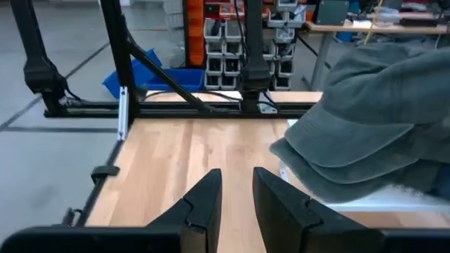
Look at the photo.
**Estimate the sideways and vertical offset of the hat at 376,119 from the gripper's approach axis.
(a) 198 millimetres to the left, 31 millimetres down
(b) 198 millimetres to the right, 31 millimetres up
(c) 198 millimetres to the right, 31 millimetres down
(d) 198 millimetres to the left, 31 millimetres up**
c

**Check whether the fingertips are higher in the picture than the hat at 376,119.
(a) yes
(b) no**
b

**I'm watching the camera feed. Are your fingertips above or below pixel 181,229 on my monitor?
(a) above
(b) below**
a

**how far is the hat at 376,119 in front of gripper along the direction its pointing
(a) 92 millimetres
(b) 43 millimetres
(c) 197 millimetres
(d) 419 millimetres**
c

